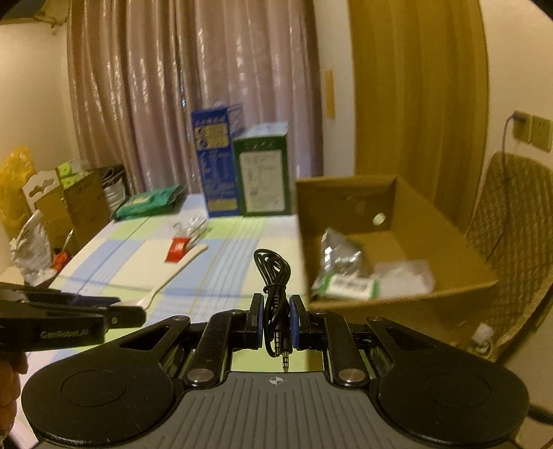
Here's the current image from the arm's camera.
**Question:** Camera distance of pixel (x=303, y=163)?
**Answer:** Approximately 154.2 cm.

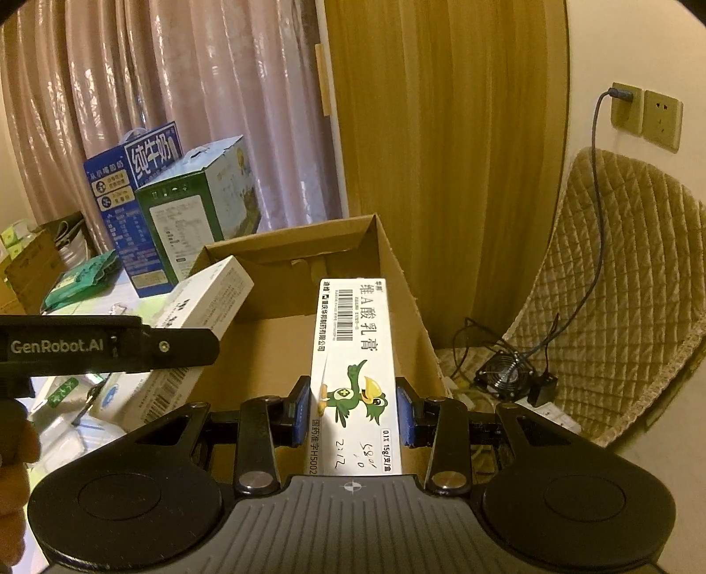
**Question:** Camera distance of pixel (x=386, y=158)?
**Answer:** Approximately 58.7 cm.

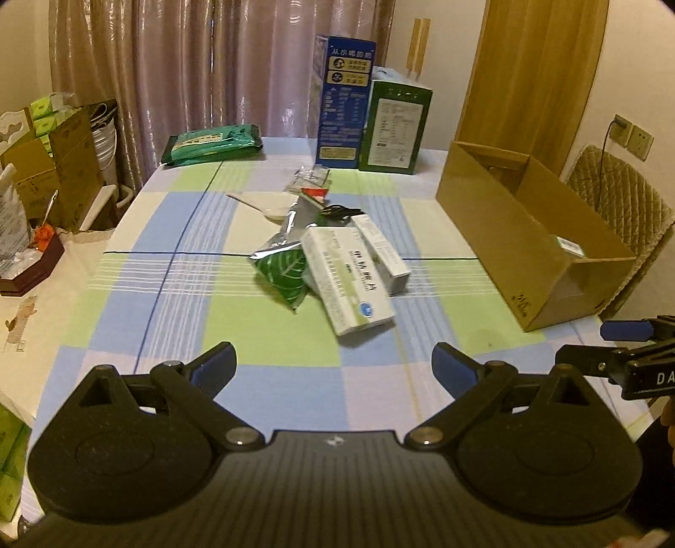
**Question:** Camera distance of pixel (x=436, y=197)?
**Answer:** Approximately 60.2 cm.

